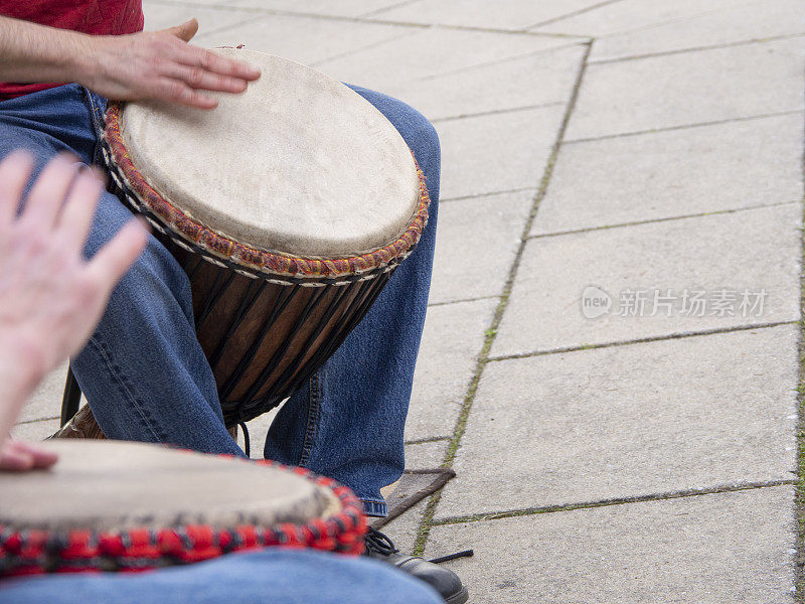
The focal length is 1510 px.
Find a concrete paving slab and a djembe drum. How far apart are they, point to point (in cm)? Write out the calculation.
Concrete paving slab: at (631, 422), depth: about 194.2 cm
Djembe drum: at (271, 217), depth: about 154.0 cm
Offset across the image: about 49.0 cm
Depth offset = 194.2 - 154.0 = 40.2 cm
Distance = sqrt(offset across the image^2 + depth offset^2) = sqrt(49.0^2 + 40.2^2) = 63.4 cm
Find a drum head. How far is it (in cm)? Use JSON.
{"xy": [280, 163], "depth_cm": 160.1}
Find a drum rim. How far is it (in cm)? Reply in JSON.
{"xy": [243, 250], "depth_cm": 152.3}
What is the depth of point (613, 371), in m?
2.075
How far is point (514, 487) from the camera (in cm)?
186.5
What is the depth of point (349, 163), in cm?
165.6
